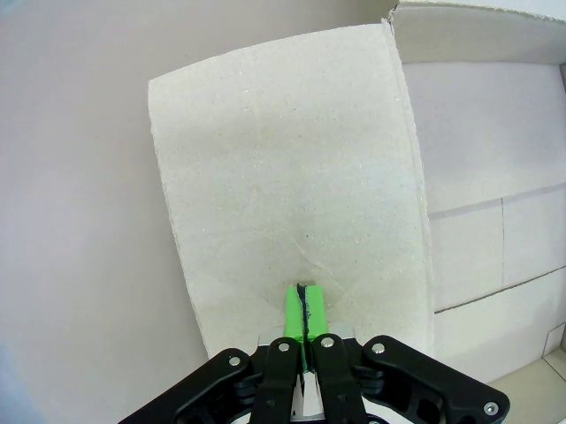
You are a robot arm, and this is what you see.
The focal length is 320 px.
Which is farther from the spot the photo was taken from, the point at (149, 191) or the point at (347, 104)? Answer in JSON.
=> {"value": "point at (149, 191)"}
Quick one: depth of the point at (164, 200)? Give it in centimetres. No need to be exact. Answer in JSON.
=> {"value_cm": 25}
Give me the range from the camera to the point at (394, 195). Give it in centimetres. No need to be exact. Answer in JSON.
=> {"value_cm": 14}
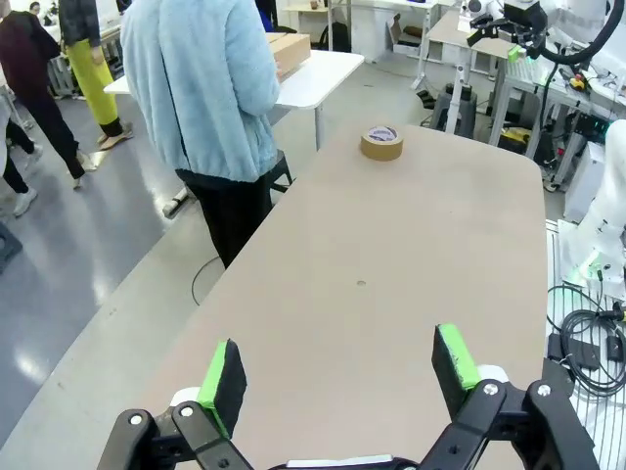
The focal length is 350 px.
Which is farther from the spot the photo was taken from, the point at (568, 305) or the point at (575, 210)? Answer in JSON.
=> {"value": "point at (575, 210)"}
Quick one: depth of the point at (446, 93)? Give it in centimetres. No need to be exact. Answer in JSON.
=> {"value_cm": 229}
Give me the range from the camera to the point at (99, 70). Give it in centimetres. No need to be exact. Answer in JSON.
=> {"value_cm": 214}
